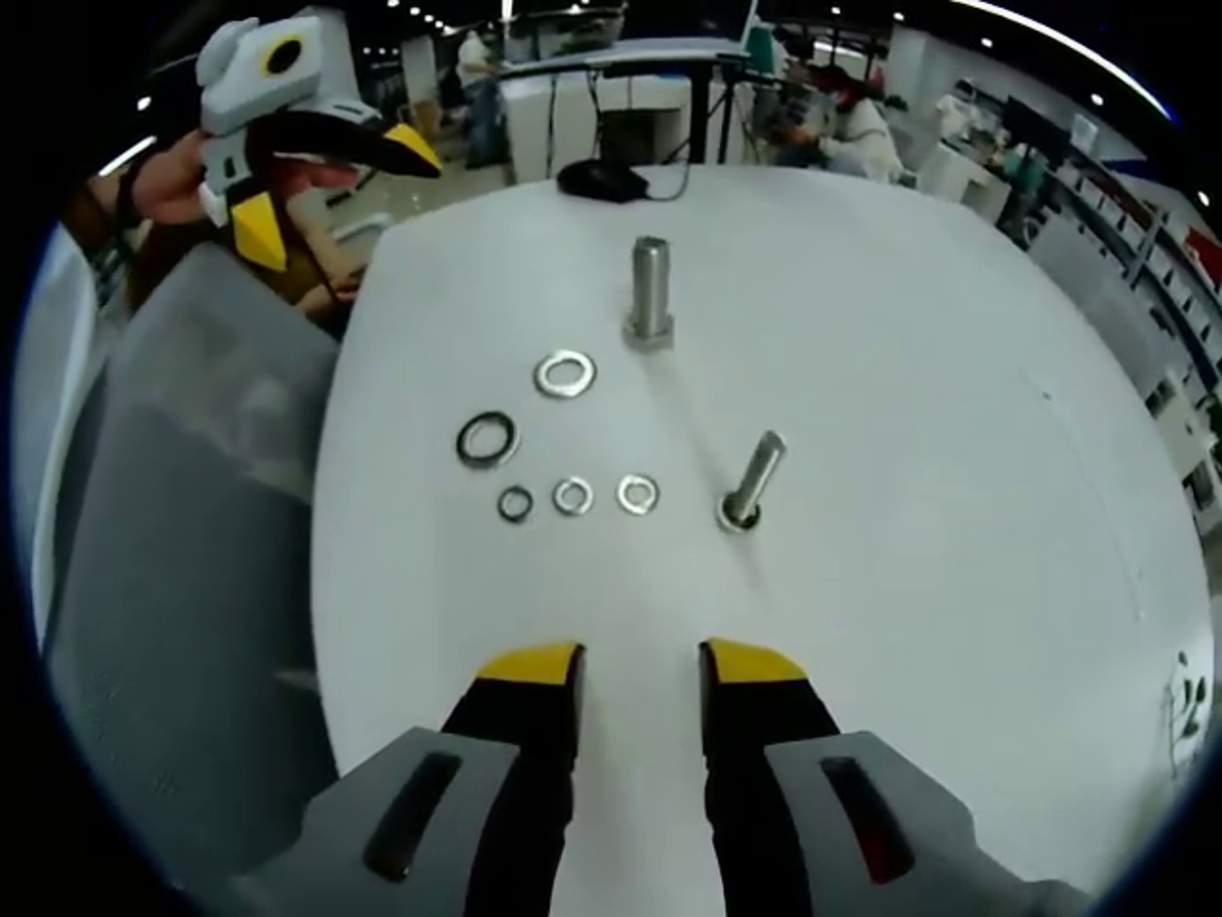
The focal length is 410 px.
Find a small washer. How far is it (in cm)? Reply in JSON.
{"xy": [566, 358], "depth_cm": 23.3}
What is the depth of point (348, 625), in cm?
15.2
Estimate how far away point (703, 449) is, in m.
0.200
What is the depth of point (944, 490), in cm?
18.3
